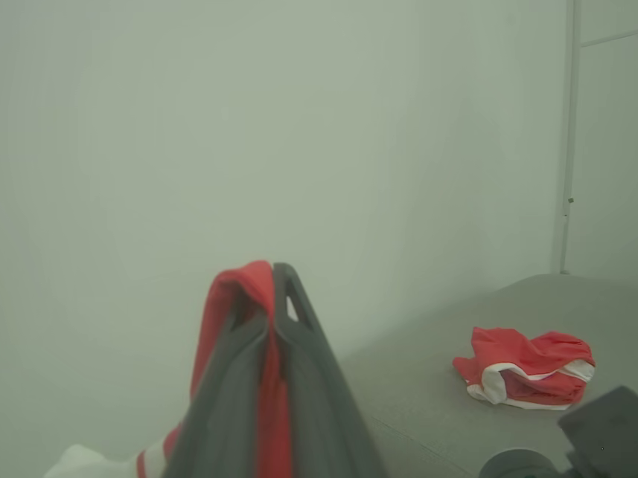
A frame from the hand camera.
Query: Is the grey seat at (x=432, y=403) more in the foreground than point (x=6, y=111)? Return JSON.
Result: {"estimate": false}
